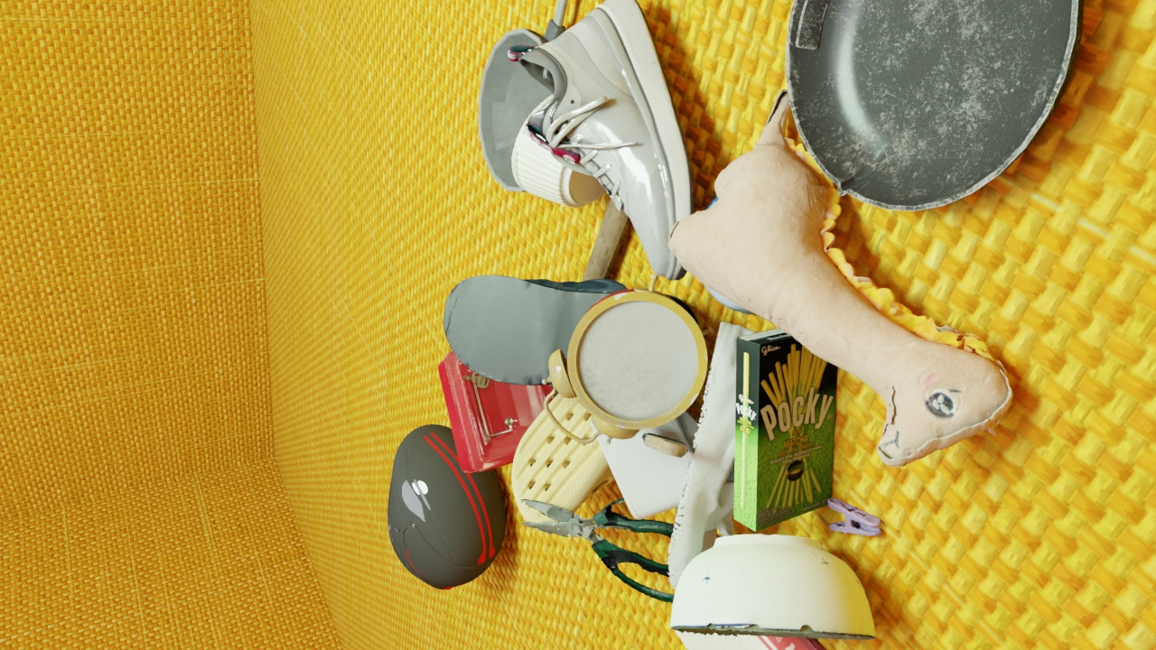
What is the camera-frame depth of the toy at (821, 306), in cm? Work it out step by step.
Opposite edges: (728, 163), (950, 447)
Physical span across the view ~ 24.5 cm
Span in the image = sqrt((950 - 728)**2 + (447 - 163)**2) = 360 px
Focal length ~ 830 px
Distance = focal length * physical span / span in the image = 830 * 24.5 / 360 = 56.5 cm
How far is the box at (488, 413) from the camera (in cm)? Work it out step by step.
Opposite edges: (465, 365), (465, 472)
Physical span across the view ~ 13.6 cm
Span in the image = 472 - 365 = 107 px
Distance = focal length * physical span / span in the image = 830 * 13.6 / 107 = 105.5 cm
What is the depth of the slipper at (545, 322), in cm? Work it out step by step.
Opposite edges: (456, 286), (622, 290)
Physical span across the view ~ 16.8 cm
Span in the image = sqrt((622 - 456)**2 + (290 - 286)**2) = 166 px
Distance = focal length * physical span / span in the image = 830 * 16.8 / 166 = 84.0 cm
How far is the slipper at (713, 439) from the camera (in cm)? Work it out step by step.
Opposite edges: (735, 324), (675, 589)
Physical span across the view ~ 23.0 cm
Span in the image = sqrt((735 - 675)**2 + (589 - 324)**2) = 272 px
Distance = focal length * physical span / span in the image = 830 * 23.0 / 272 = 70.2 cm
